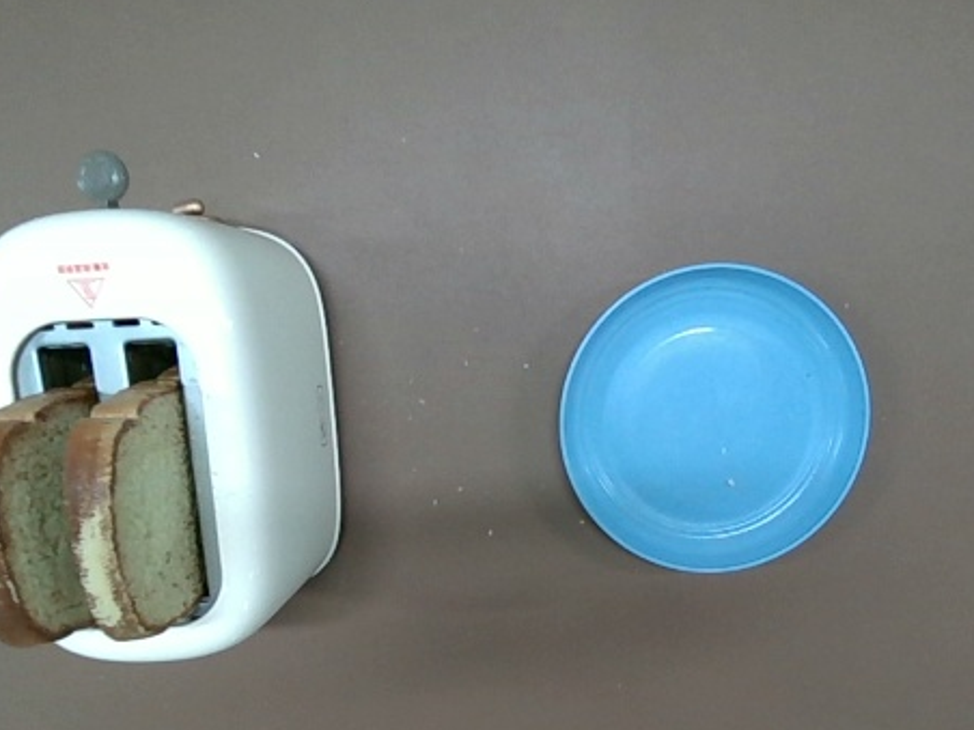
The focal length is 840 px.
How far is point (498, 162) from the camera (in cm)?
52.4
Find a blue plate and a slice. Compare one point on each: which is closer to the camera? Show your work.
Blue plate: pixel (716, 386), depth: about 54.6 cm
Slice: pixel (7, 515), depth: about 33.5 cm
Compare the depths: 33.5 < 54.6
Closer to the camera: slice
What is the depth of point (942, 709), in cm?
59.6
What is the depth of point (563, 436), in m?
0.533
